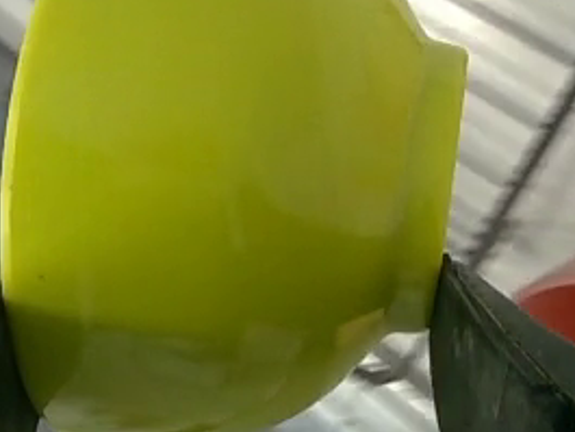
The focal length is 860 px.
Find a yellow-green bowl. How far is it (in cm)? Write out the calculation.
Position in the image: (235, 122)
Endpoints: (6, 132), (447, 191)
Span in the image = √((447 − 6)² + (191 − 132)²) = 445 px
Physical span ≈ 6.5 cm
Depth = focal length × physical span ÷ span in the image = 860 × 6.5 ÷ 445 = 12.6 cm
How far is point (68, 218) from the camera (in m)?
0.113
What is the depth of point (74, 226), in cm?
11.3
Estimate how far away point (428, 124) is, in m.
0.131
